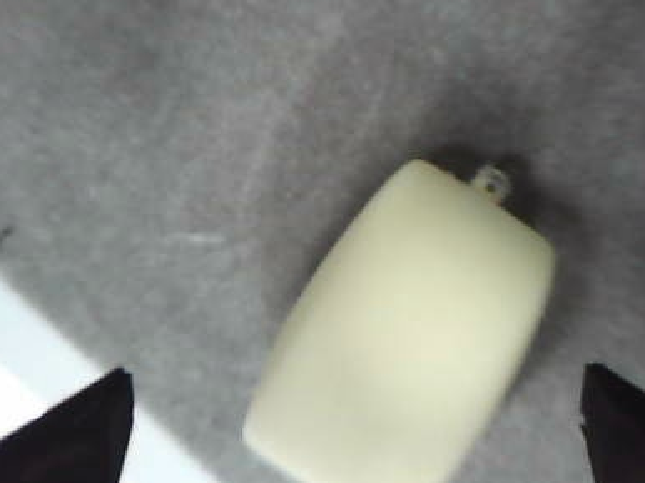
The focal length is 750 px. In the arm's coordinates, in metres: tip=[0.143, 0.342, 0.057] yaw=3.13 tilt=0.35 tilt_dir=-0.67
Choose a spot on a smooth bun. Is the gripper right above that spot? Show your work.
Smooth bun: at (400, 345)
Spot straight below the gripper: (360, 392)
Error right in the picture ≈ 0.007 m
Error up in the picture ≈ 0.009 m
Picture right, in the arm's axes = (cos(yaw), sin(yaw)) = (cos(3.13), sin(3.13)) = (-1.000, 0.012)
Picture up, in the arm's axes = (-sin(yaw), cos(yaw)) = (-0.012, -1.000)
Move = error right × picture right + error up × picture up = 0.007 × (-1.000, 0.012) + 0.009 × (-0.012, -1.000) = (-0.007, -0.009) m
New position = tip + move = (0.143, 0.342) + (-0.007, -0.009) = (0.136, 0.333) m
Distance to move = √((-0.007)² + (-0.009)²) = 0.011 m
Lined up (within 0.02 m)? 0.011 < 0.02, so yes
